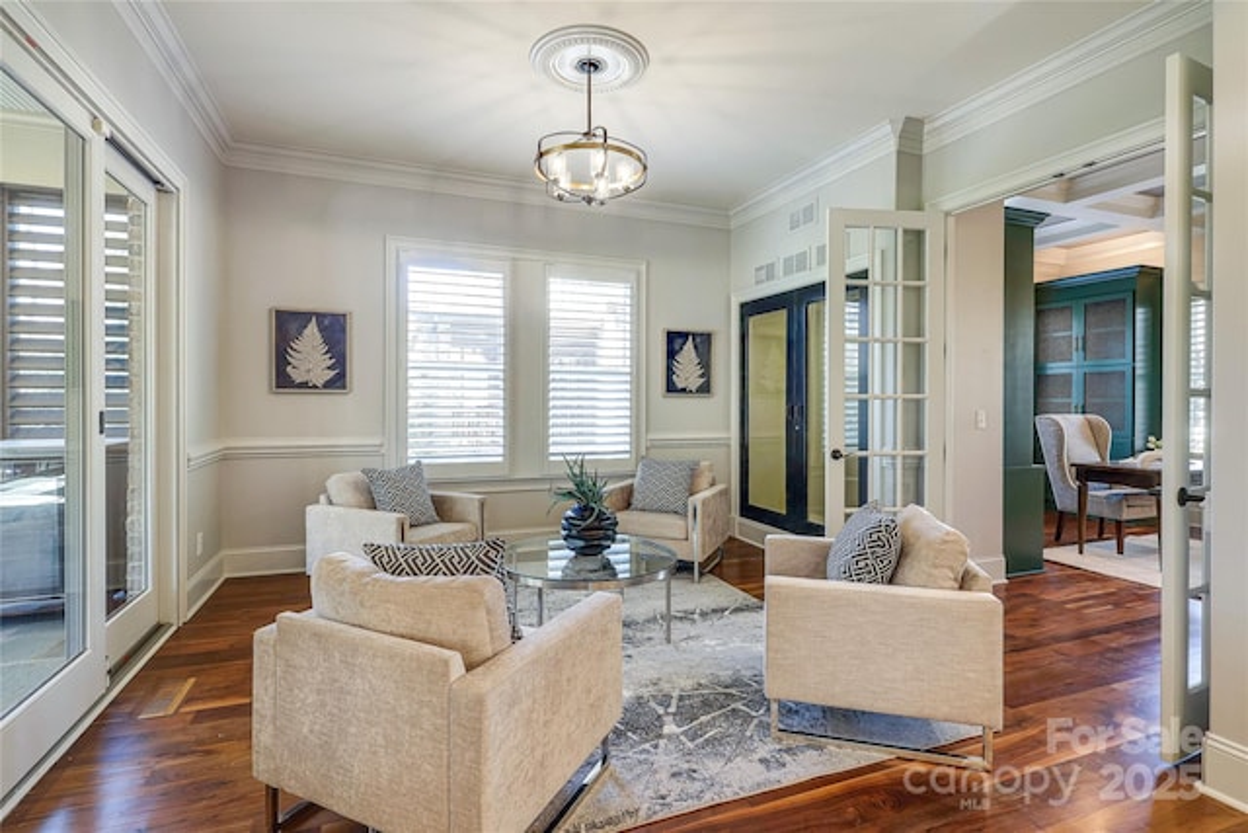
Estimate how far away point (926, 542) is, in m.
2.309
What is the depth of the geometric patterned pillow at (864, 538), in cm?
242.8
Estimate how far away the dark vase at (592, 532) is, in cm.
334.8
